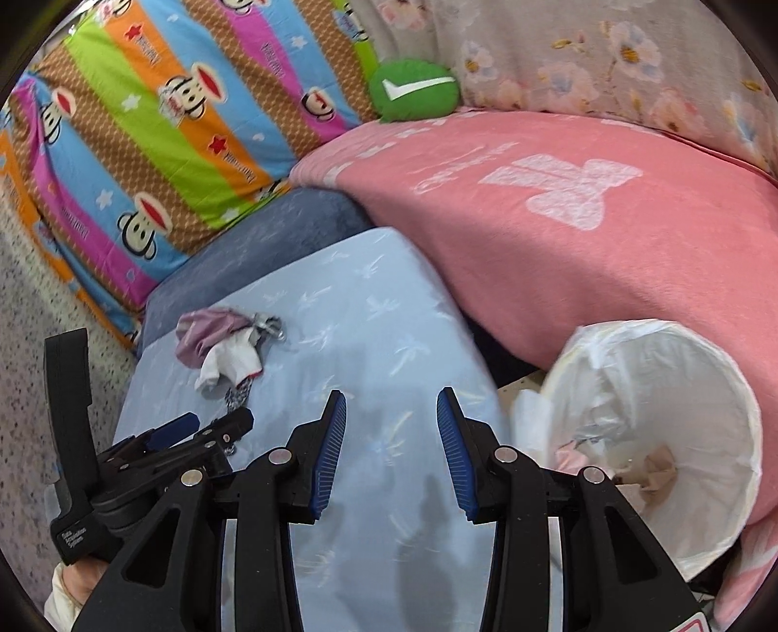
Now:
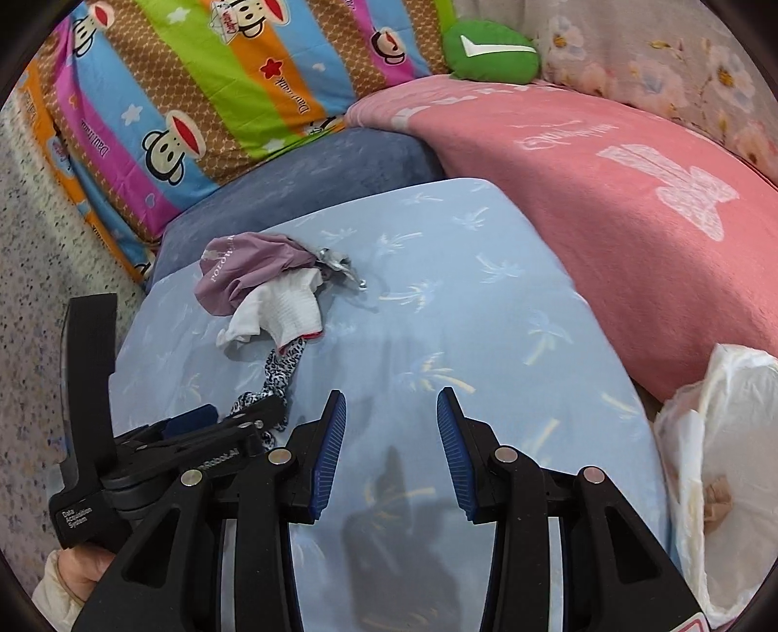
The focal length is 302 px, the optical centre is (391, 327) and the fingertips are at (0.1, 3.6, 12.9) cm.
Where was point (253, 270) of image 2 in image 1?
[210, 334]
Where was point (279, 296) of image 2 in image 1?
[230, 350]
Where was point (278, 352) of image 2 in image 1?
[234, 389]
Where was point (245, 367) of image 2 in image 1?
[216, 403]
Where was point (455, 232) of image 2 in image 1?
[355, 281]
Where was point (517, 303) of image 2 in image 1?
[390, 330]
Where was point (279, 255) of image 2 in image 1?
[225, 322]
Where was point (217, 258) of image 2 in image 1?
[186, 328]
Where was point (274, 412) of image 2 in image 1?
[241, 424]
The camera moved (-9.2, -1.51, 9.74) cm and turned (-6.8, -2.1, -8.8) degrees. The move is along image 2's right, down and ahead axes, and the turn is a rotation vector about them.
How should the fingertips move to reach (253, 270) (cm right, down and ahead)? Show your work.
In image 1: (210, 334)
Lens distortion: too large to triangulate
Depth ≈ 23.6 cm
Right of the camera ≈ -11.7 cm
Down from the camera ≈ -4.9 cm
Offset = (right, down, depth) - fingertips = (-11.7, -4.9, 23.6) - (0.1, 3.6, 12.9) = (-11.8, -8.5, 10.7) cm
Between the fingers? no
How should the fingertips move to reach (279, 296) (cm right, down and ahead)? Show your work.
In image 1: (230, 350)
Lens distortion: too large to triangulate
Depth ≈ 24.7 cm
Right of the camera ≈ -9.6 cm
Down from the camera ≈ -2.6 cm
Offset = (right, down, depth) - fingertips = (-9.6, -2.6, 24.7) - (0.1, 3.6, 12.9) = (-9.7, -6.2, 11.8) cm
Between the fingers? no
